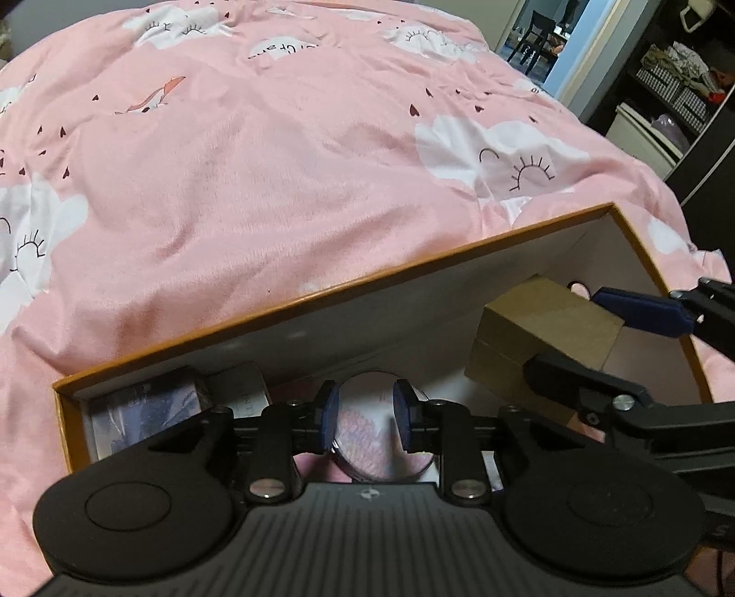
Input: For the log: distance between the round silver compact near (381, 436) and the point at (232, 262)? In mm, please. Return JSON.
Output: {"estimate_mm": 132}
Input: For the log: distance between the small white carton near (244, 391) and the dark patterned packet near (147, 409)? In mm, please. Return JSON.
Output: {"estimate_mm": 46}
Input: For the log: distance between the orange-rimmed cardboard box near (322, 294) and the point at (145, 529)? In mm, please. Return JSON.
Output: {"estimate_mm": 90}
